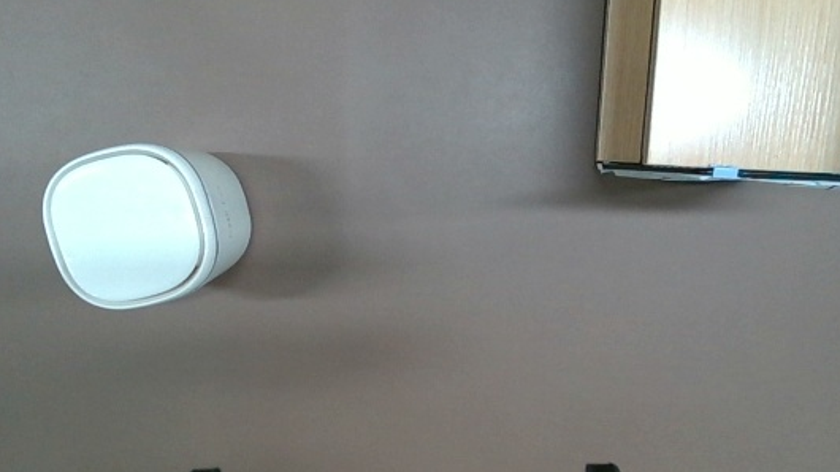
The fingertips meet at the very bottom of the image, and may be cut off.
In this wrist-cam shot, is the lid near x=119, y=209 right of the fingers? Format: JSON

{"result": false}

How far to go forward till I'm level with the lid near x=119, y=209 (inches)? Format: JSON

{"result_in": 13.3}

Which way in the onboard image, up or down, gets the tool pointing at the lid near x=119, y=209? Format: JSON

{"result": "up"}

